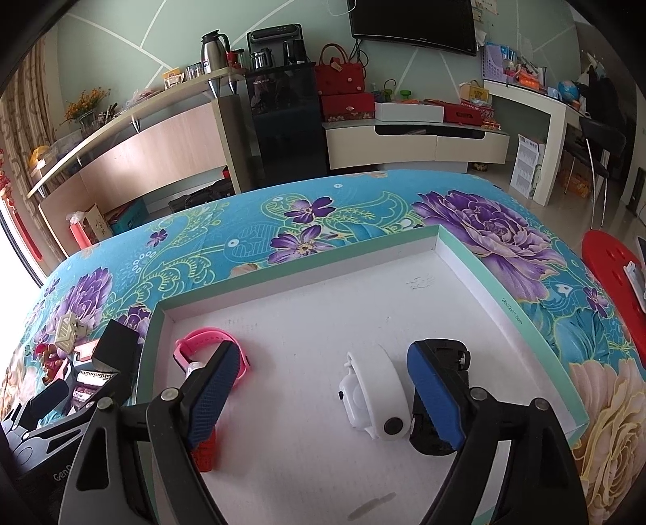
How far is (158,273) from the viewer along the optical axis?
0.901 feet

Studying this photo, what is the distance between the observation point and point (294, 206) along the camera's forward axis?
1.086 ft

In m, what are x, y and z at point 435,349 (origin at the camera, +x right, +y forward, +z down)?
(0.070, 0.138, 0.044)

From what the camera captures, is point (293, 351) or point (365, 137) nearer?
point (293, 351)

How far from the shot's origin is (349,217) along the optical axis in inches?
11.80

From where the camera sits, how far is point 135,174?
1.113 metres

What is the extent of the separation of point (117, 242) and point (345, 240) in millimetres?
440

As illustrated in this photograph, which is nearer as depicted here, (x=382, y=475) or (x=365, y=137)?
(x=382, y=475)

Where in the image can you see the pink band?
(209, 343)

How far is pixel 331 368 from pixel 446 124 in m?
1.556

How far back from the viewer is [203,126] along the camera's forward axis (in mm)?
1048

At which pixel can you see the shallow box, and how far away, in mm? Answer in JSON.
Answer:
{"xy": [508, 307], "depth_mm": 154}

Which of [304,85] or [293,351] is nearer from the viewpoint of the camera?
[293,351]

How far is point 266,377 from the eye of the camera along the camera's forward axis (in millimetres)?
168

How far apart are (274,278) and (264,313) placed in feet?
0.105

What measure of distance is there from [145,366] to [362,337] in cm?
17.9

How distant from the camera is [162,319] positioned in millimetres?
199

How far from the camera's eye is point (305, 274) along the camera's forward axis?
0.728ft

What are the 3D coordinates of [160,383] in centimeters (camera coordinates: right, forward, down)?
(-13.7, 16.3, 8.9)
